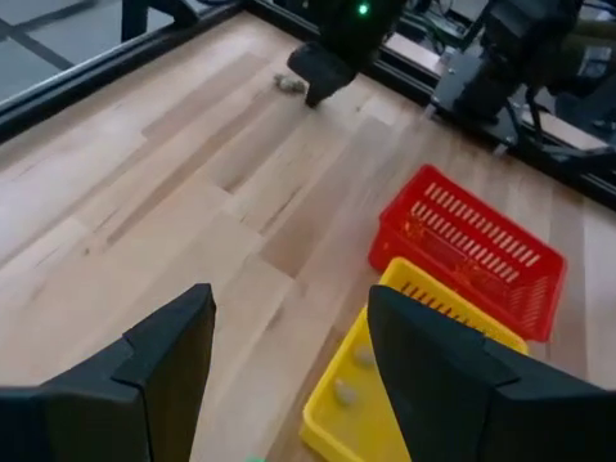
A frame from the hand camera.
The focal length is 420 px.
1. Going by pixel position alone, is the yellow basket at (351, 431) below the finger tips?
yes
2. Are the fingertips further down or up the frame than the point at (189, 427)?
up
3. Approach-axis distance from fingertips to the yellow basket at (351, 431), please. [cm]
13 centimeters
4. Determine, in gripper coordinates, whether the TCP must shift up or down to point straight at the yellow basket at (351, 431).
down
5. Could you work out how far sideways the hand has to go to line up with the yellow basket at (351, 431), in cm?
right by 5 centimeters
